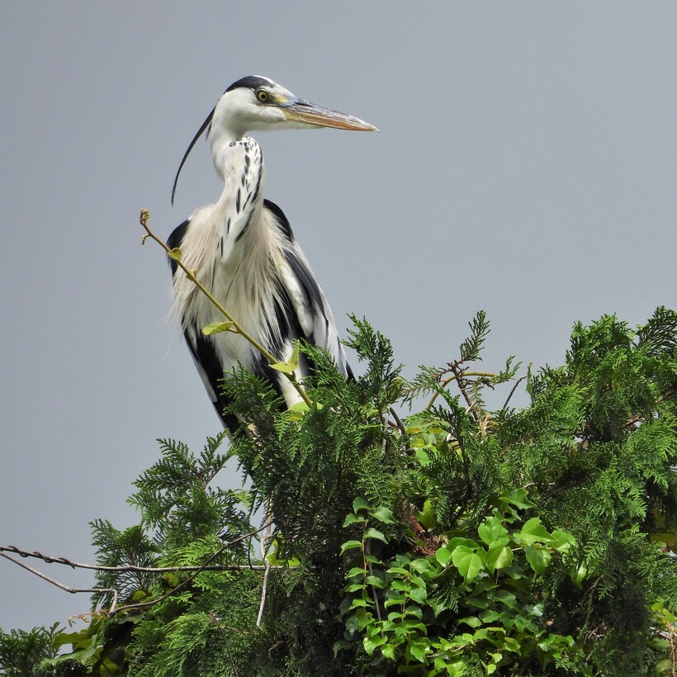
[INFO] depth to the grey heron: 174.1 cm
[INFO] farther from lens, the spot at [348, 433] or the spot at [182, 533]: The spot at [182, 533]
[INFO] the spot at [275, 440] z-depth: 106.3 cm
[INFO] the spot at [381, 489] distance to camera: 105.2 cm
[INFO] spatial distance the grey heron at [251, 248] to the spot at [275, 440]: 70.6 cm
[INFO] range the spot at [348, 433] to the spot at [381, 489]: 4.6 cm
